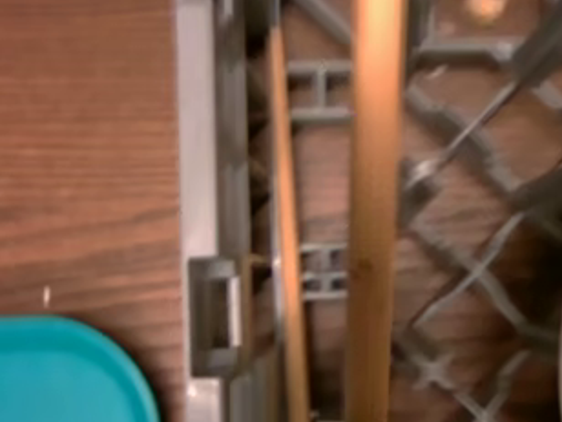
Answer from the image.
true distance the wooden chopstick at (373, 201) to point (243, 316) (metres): 0.09
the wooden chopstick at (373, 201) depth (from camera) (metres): 0.09
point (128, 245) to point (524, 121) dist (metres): 0.18
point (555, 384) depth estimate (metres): 0.22
